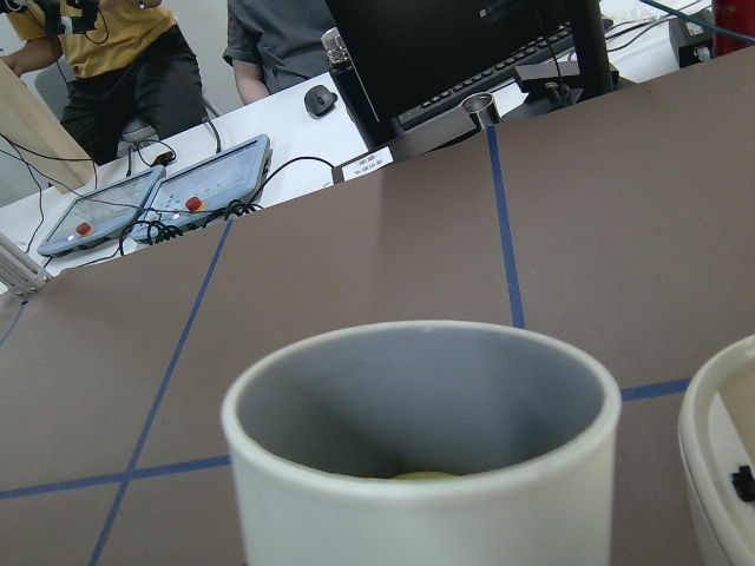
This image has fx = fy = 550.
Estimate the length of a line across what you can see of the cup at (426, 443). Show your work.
Physical size ≈ 7.4 cm
Endpoints: (229, 443), (614, 443)
Apparent size = 614 − 229 = 385 px
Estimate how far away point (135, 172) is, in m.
1.43
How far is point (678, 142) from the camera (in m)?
0.54
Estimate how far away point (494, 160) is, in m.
0.64
